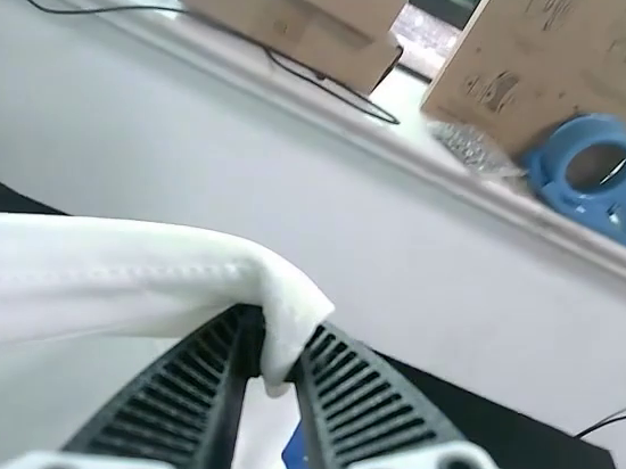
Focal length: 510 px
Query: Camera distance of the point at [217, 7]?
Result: roughly 50.6 cm
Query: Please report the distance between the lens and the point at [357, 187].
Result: roughly 55.8 cm
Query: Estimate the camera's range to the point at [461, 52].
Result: roughly 56.9 cm
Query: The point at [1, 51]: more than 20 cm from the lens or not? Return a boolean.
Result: true
